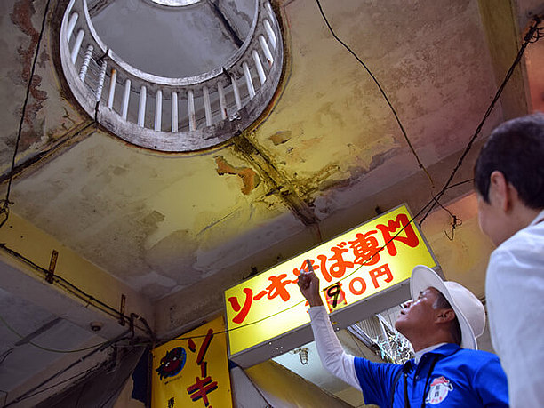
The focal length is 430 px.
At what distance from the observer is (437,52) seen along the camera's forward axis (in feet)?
13.0

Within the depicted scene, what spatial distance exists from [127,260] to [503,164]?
189 inches

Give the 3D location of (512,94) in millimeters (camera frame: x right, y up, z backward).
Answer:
(2127, 967, -3793)

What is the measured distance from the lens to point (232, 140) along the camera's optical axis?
4.35 m

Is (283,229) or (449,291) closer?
(449,291)

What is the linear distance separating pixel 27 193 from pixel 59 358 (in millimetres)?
2976

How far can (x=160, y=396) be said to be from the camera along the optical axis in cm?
479

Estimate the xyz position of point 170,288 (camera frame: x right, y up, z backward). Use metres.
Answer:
(-1.35, -1.12, -5.70)

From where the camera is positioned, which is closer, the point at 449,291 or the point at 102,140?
the point at 449,291

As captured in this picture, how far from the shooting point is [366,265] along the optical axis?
396 cm

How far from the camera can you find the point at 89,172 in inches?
171

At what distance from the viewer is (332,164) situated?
4.68 meters

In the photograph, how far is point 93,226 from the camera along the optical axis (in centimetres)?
483

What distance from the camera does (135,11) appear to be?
289 inches

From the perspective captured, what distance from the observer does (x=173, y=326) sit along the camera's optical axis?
5.45 m

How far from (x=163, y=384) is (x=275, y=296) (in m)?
1.79

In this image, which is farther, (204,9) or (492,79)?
(204,9)

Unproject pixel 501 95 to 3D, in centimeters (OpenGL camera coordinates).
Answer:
(223, 105, -416)

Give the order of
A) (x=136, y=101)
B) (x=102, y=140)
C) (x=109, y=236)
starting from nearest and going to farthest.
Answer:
(x=102, y=140), (x=109, y=236), (x=136, y=101)

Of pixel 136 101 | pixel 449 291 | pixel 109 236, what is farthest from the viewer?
pixel 136 101

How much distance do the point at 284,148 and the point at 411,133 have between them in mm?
1339

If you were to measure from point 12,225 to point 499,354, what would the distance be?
470 centimetres

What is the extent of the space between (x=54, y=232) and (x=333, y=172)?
3.18m
